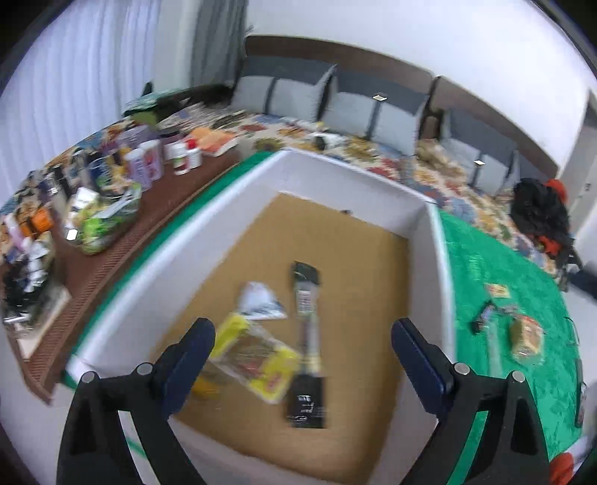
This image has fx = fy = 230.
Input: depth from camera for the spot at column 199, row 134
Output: roughly 0.763 metres
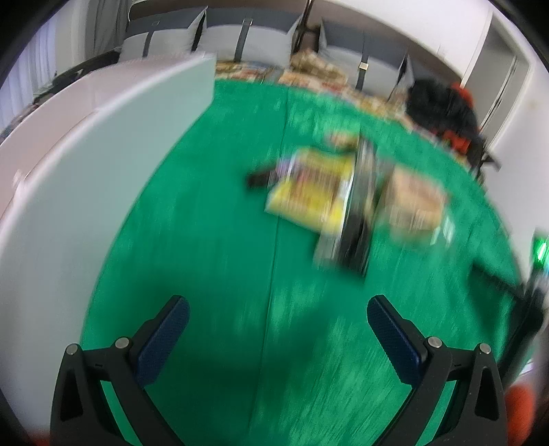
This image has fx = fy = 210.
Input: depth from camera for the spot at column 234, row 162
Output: roughly 0.239 metres
